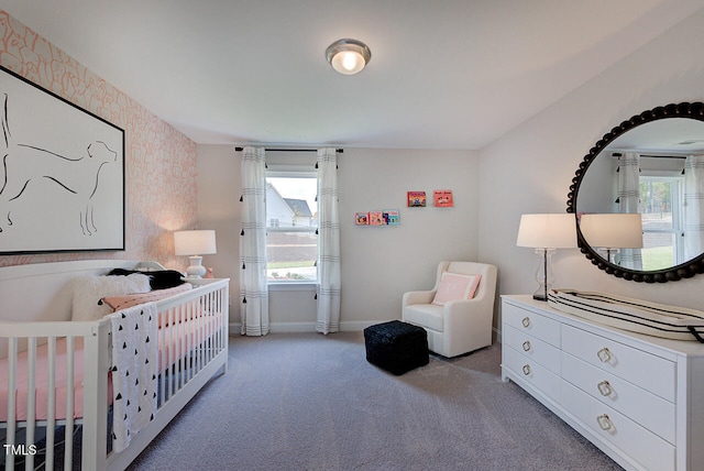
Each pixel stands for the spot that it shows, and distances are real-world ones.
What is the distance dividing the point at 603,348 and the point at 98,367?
2334 mm

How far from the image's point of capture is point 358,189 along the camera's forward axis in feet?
11.1

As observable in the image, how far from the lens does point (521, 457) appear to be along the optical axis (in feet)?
4.64

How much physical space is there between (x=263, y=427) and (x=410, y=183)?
284 centimetres

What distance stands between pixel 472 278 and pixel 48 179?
3360 mm

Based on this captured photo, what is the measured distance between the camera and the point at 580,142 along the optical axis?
2020 millimetres

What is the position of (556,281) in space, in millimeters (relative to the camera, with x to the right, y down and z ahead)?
(1663, 372, 2213)

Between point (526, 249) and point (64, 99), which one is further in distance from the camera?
point (526, 249)

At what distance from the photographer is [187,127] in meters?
2.74

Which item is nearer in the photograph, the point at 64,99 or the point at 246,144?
the point at 64,99

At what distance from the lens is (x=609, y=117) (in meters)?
1.81

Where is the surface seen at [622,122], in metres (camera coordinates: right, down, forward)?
(1.71, -0.72, 1.72)

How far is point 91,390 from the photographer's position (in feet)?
3.57

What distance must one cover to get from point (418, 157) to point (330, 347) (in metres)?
2.46

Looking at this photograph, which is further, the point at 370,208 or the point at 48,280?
the point at 370,208

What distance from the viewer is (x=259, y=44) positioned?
157 cm

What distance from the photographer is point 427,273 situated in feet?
11.3

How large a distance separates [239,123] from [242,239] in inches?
50.0

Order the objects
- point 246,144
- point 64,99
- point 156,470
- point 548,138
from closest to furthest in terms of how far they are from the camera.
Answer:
point 156,470
point 64,99
point 548,138
point 246,144

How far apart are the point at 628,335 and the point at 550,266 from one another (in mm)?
964

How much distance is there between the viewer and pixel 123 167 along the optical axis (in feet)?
6.91

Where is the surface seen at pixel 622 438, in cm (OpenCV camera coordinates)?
(129, 97, 130)

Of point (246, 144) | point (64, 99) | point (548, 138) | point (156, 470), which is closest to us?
point (156, 470)
